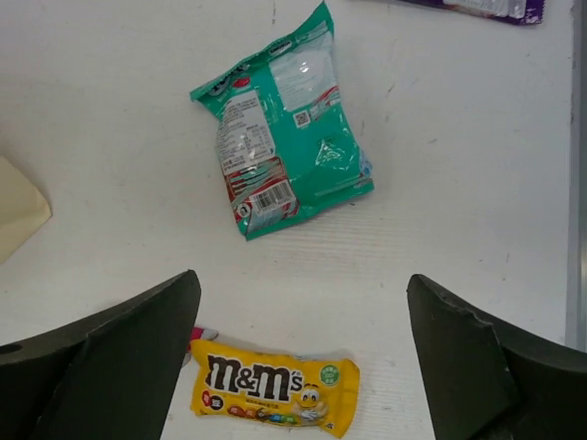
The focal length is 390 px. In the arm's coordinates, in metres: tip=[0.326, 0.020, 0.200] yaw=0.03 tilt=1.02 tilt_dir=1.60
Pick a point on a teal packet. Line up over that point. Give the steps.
Teal packet: at (293, 161)
Going straight down, the gripper lands at: (313, 288)
Gap right in the image ≈ -0.016 m
Gap up in the image ≈ 0.102 m
Image right, in the arm's axes = (cos(yaw), sin(yaw)) = (cos(0.03), sin(0.03)) = (1.000, 0.030)
Image up, in the arm's axes = (-sin(yaw), cos(yaw)) = (-0.030, 1.000)
Move = gap right * image right + gap up * image up = -0.016 * (1.000, 0.030) + 0.102 * (-0.030, 1.000) = (-0.019, 0.102) m
Target = tip + move = (0.326, 0.020) + (-0.019, 0.102) = (0.307, 0.122) m
Distance to move = sqrt((-0.019)^2 + 0.102^2) = 0.104 m
Lined up to begin with (within 0.02 m)? 0.104 >= 0.02, so no
